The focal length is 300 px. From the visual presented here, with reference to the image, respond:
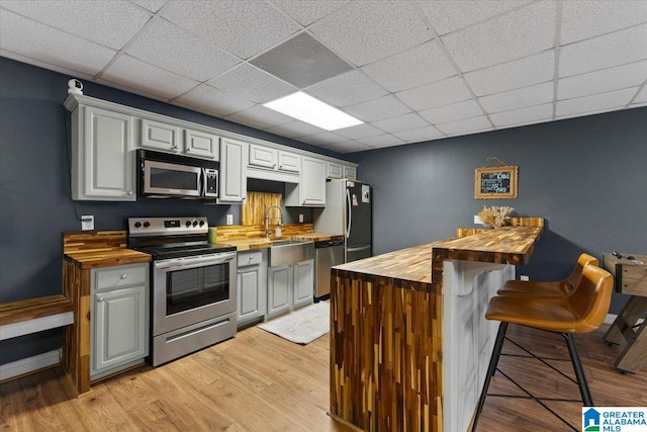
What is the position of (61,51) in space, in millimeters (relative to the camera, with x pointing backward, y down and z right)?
(-2221, -1221, -1944)

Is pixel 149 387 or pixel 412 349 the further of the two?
pixel 149 387

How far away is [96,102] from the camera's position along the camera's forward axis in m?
2.48

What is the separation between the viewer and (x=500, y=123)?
397cm

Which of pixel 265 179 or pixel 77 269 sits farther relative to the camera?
pixel 265 179

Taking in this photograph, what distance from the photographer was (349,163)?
5348mm

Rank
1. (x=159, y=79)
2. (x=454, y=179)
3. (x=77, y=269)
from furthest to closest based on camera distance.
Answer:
(x=454, y=179), (x=159, y=79), (x=77, y=269)

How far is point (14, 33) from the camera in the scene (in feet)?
6.58

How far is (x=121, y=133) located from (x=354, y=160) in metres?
3.90

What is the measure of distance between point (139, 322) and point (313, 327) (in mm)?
1724

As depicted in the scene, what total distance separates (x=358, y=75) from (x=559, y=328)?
2.26m

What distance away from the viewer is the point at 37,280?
2.49 meters

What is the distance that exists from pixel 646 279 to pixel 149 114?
4.53 m

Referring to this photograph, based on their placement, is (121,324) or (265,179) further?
(265,179)

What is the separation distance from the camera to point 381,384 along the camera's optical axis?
165cm

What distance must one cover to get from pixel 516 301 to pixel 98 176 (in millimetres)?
3225

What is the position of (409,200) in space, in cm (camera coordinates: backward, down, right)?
(-504, -25, 145)

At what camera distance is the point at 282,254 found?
3.67 m

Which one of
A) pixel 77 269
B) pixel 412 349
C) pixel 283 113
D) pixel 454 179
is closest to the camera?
pixel 412 349

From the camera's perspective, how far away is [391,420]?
1620 millimetres

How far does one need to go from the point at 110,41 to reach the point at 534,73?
3.31 metres

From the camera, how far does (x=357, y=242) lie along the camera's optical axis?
16.3 ft

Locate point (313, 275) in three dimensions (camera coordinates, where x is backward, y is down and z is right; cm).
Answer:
(-422, 84, -14)
